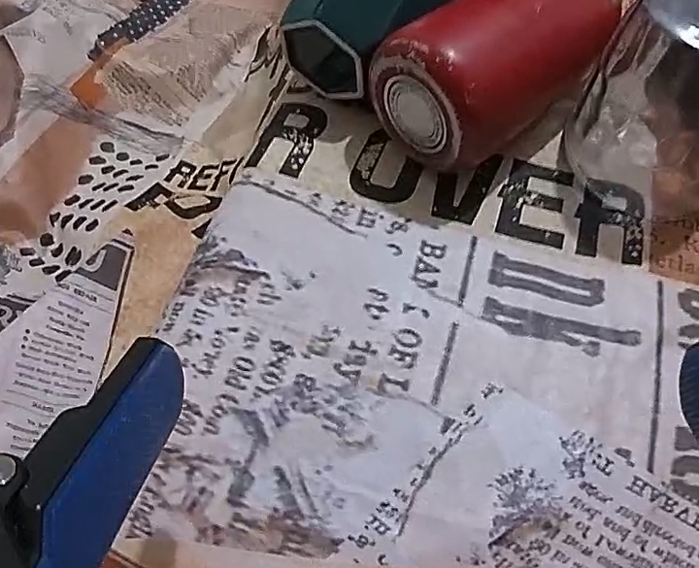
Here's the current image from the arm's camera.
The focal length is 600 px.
- depth of the red flask located at 489,75 (cm): 19.9
- the newspaper-print cloth located at 382,376 range from camera (cm): 19.8
- the spot at pixel 325,230 or the spot at pixel 368,401 farther away: spot at pixel 325,230
- the spot at pixel 648,270 distance to camera (cm): 21.2
- the newspaper-print cloth located at 382,376 distance from the red flask located at 489,75 (cm): 11.2
- the spot at pixel 648,270–the spot at pixel 116,322 distance (cm): 23.5
- closest between the spot at pixel 328,356 and the spot at pixel 116,322: spot at pixel 328,356
- the spot at pixel 691,48 depth value (cm): 16.4
